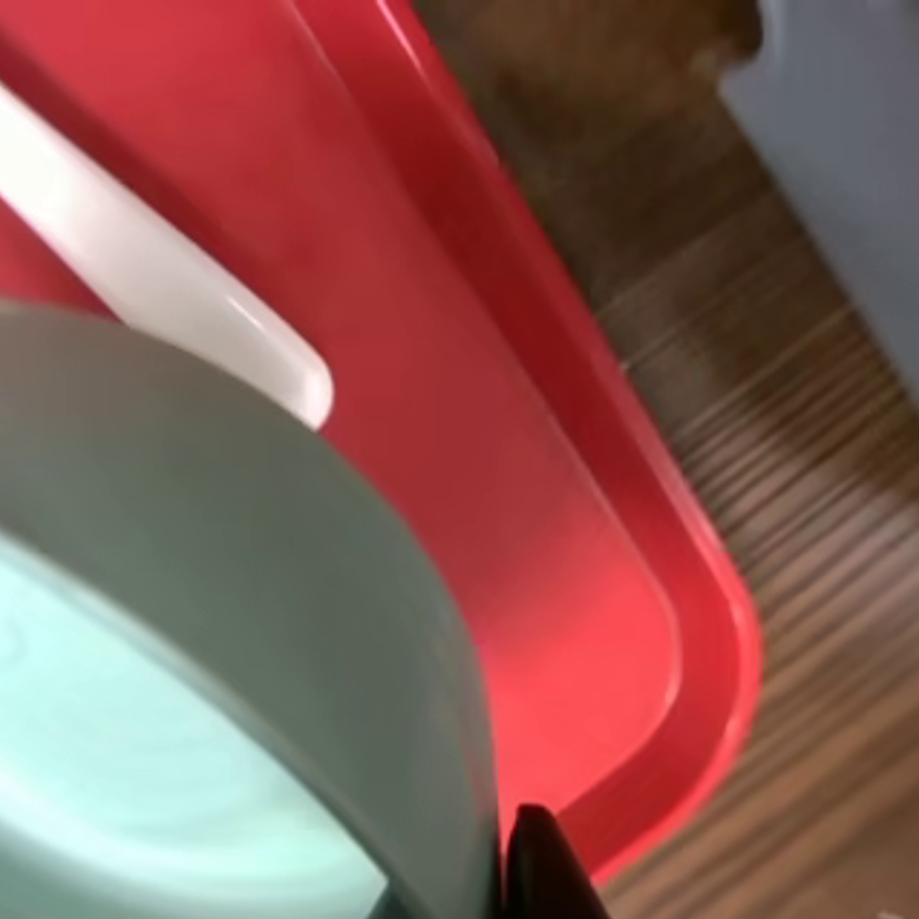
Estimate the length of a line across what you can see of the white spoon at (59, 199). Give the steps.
Physical size ≈ 1.5 cm
Opposite edges: (35, 228), (91, 162)
Size in the image = √((91 − 35)² + (228 − 162)²) = 87 px
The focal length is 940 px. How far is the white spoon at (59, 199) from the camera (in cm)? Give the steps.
Depth = focal length × physical size ÷ size in the image = 940 × 1.5 ÷ 87 = 16.2 cm
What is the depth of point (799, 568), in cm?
23.9
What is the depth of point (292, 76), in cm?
17.4
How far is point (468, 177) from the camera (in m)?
0.177
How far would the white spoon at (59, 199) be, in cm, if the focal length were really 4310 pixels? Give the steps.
Depth = focal length × physical size ÷ size in the image = 4310 × 1.5 ÷ 87 = 74.3 cm
